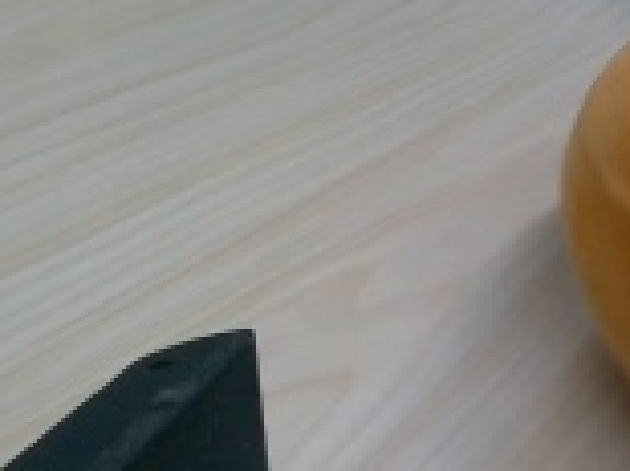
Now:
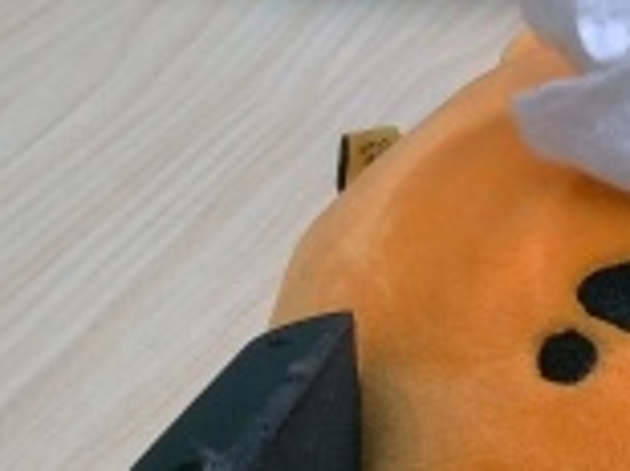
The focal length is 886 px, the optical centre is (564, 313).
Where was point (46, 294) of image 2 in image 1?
[388, 112]
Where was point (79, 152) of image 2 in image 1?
[411, 32]
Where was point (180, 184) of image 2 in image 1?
[487, 67]
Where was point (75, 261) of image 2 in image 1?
[408, 97]
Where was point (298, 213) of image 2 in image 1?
[576, 102]
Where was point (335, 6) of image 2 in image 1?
out of view
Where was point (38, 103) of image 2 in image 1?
out of view
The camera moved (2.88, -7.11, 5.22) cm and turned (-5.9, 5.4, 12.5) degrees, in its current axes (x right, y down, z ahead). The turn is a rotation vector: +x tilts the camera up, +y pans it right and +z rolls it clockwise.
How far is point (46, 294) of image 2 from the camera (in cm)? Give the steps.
Match in image 1: (388, 112)
Lens distortion: small
Without the rotation = (388, 112) rotated by (5.9, -5.4, -12.5) degrees = (242, 63)
Shift in y = 63 - 294 = -231 px
Pixels from centre = 63 - 313 = -250 px
Depth = (focal length × move down - pixels from centre × move ahead) / shift = (886 × (-7.11) - (-250) × 5.22) / (-231) = (-6299.46 - (-1305)) / (-231) = -4994.46 / (-231) = 21.6 cm
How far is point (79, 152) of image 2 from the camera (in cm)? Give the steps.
Match in image 1: (411, 32)
Lens distortion: small
Without the rotation = (411, 32) rotated by (5.9, -5.4, -12.5) degrees = (245, -28)
Shift in y = -28 - 152 = -180 px
Pixels from centre = -28 - 313 = -341 px
Depth = (focal length × move down - pixels from centre × move ahead) / shift = (886 × (-7.11) - (-341) × 5.22) / (-180) = (-6299.46 - (-1780.02)) / (-180) = -4519.44 / (-180) = 25.1 cm
